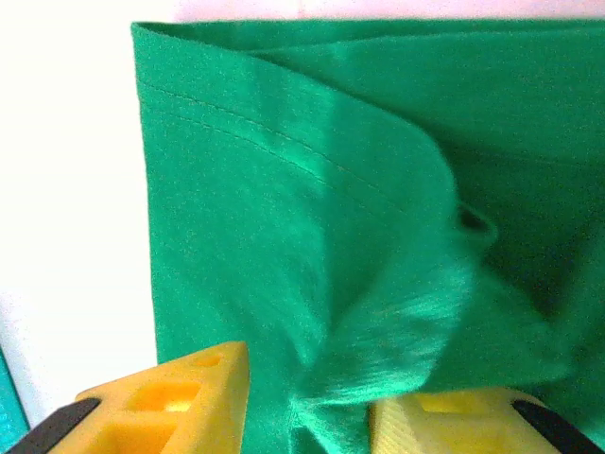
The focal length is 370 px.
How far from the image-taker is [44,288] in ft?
0.815

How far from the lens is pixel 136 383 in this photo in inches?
2.73

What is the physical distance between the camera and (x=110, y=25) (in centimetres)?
13.1

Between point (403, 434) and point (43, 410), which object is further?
point (43, 410)

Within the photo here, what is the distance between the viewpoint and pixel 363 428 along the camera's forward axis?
82 millimetres

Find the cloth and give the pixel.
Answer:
(284, 189)

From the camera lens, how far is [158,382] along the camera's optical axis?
0.071 metres

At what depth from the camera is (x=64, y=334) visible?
24.7 cm

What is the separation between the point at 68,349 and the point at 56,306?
0.101 feet

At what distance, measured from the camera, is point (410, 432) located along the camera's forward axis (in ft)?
0.185

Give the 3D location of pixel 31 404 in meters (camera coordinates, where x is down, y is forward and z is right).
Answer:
(0.177, 0.369, -0.270)

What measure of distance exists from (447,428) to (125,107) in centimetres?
14.3

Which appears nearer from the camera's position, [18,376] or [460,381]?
[460,381]

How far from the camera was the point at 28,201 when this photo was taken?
0.226m

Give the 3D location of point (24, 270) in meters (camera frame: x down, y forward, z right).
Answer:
(0.031, 0.269, -0.203)

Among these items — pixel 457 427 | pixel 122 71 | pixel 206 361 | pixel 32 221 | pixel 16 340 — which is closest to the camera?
pixel 457 427

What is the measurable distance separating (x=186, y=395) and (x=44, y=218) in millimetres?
196

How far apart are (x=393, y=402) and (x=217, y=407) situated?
3.2cm
